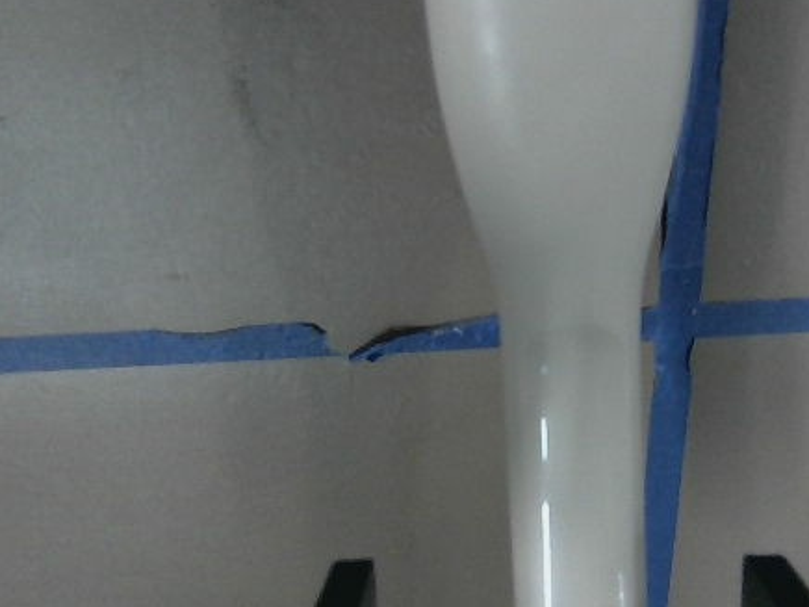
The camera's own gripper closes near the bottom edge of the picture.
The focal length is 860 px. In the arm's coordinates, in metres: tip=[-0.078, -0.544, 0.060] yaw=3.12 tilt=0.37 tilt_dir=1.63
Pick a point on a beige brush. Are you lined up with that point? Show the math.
Beige brush: at (574, 212)
Spot straight below the gripper: (559, 602)
Gap right in the image ~ 0.001 m
Gap up in the image ~ 0.076 m
Image right, in the arm's axes = (cos(yaw), sin(yaw)) = (cos(3.12), sin(3.12)) = (-1.000, 0.022)
Image up, in the arm's axes = (-sin(yaw), cos(yaw)) = (-0.022, -1.000)
Move = gap right * image right + gap up * image up = 0.001 * (-1.000, 0.022) + 0.076 * (-0.022, -1.000) = (-0.003, -0.076) m
New position = tip + move = (-0.078, -0.544) + (-0.003, -0.076) = (-0.081, -0.620) m
Length of the move = sqrt((-0.003)**2 + (-0.076)**2) = 0.076 m
Lined up (within 0.02 m)? 0.076 >= 0.02, so no
